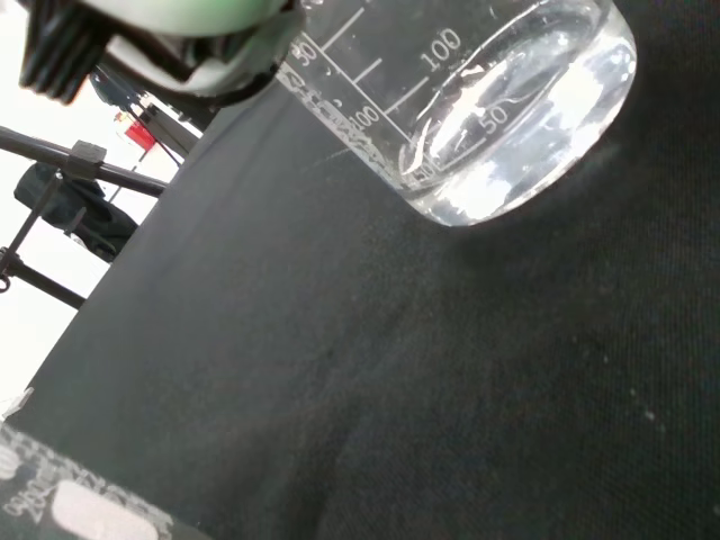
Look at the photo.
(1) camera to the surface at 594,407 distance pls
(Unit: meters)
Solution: Estimated at 0.106 meters.
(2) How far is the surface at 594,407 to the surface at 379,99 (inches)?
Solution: Just about 3.4 inches.
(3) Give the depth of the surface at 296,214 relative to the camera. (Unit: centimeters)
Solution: Somewhere near 29.2 centimeters.
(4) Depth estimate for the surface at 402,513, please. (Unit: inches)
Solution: I'd say 4.9 inches.
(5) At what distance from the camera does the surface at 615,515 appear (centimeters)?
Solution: The depth is 9.2 centimeters.
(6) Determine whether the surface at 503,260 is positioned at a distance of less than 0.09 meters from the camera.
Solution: No
